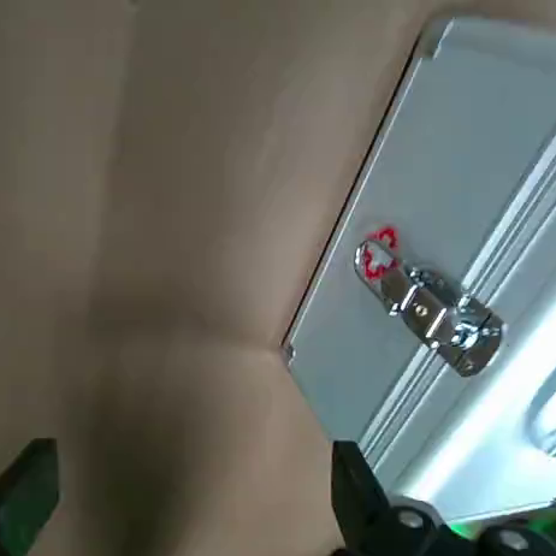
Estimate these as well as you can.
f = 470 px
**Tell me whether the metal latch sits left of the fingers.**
No

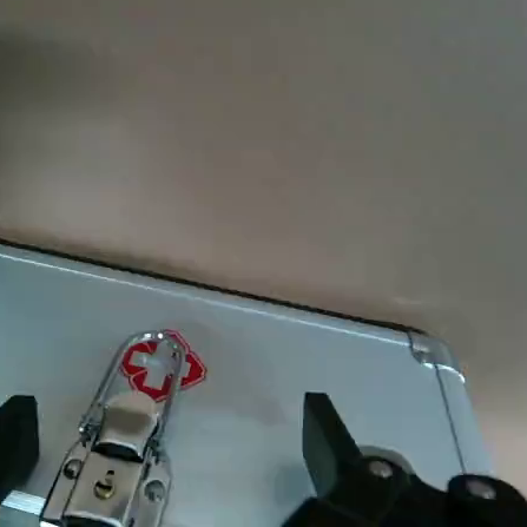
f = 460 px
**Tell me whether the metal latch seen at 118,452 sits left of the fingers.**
Yes

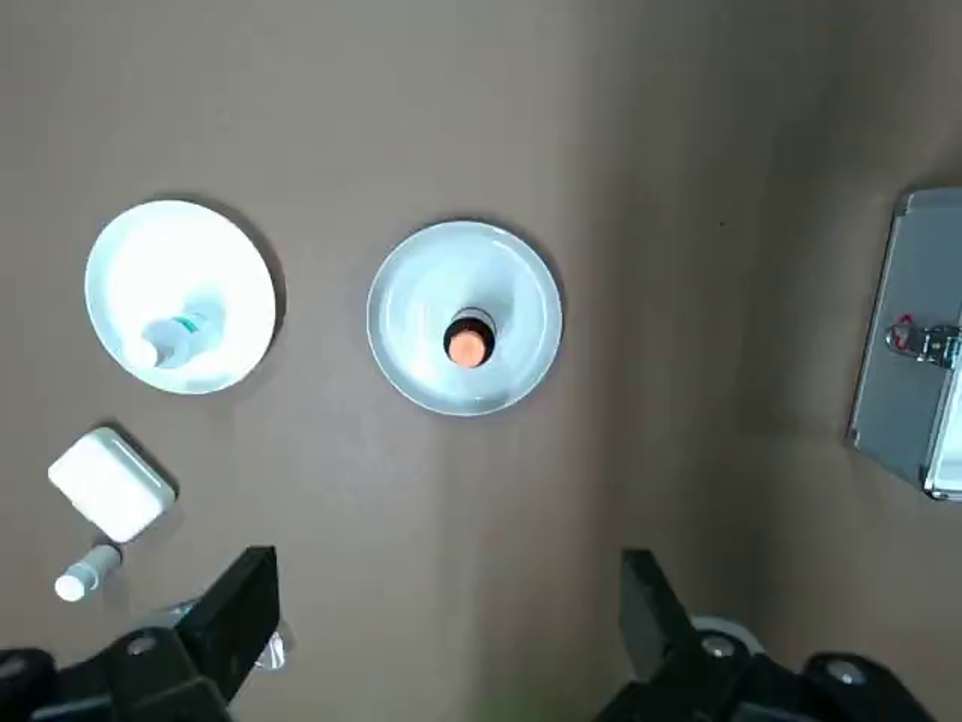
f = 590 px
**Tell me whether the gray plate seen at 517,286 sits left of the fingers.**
No

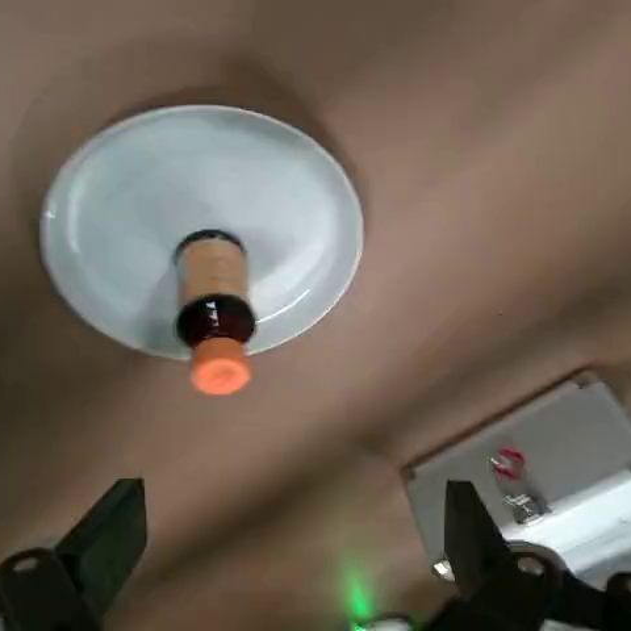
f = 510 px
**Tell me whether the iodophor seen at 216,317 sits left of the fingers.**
Yes

